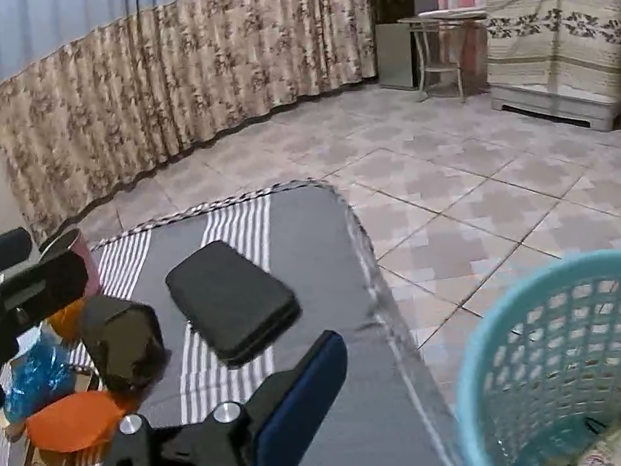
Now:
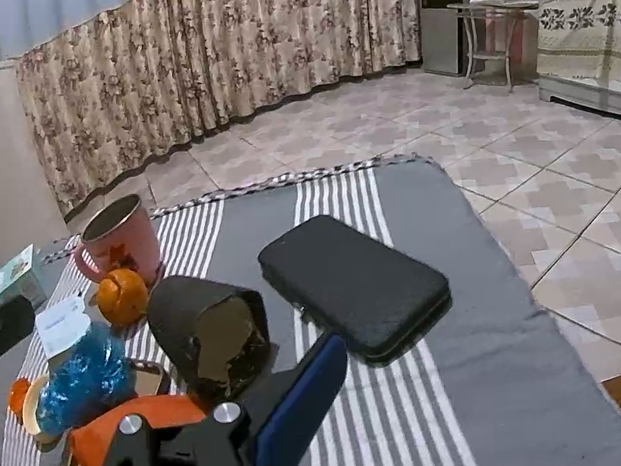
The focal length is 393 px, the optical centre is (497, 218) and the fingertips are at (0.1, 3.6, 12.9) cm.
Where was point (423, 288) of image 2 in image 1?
[272, 303]
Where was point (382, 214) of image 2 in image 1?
[268, 238]
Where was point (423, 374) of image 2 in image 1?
[264, 376]
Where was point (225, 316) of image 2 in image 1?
[126, 324]
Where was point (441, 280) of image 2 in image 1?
[289, 296]
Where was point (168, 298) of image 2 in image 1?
[89, 312]
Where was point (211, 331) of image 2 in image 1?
[116, 336]
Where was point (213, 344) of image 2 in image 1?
[118, 348]
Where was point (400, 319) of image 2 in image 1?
[251, 329]
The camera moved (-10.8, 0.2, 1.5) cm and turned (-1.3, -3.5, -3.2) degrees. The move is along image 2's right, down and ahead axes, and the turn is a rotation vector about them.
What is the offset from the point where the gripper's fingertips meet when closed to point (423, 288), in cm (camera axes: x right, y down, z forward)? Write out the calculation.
In image 1: (272, 303)
Lens distortion: too large to triangulate
Depth ≈ 25.5 cm
Right of the camera ≈ -4.9 cm
Down from the camera ≈ 4.7 cm
Offset = (right, down, depth) - fingertips = (-4.9, 4.7, 25.5) - (0.1, 3.6, 12.9) = (-5.0, 1.1, 12.6) cm
Would the fingertips close on that exact spot? no
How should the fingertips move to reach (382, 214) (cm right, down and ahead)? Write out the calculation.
In image 1: (268, 238)
Lens distortion: too large to triangulate
Depth ≈ 35.5 cm
Right of the camera ≈ -10.7 cm
Down from the camera ≈ -0.3 cm
Offset = (right, down, depth) - fingertips = (-10.7, -0.3, 35.5) - (0.1, 3.6, 12.9) = (-10.8, -3.9, 22.6) cm
Would the fingertips close on that exact spot? no
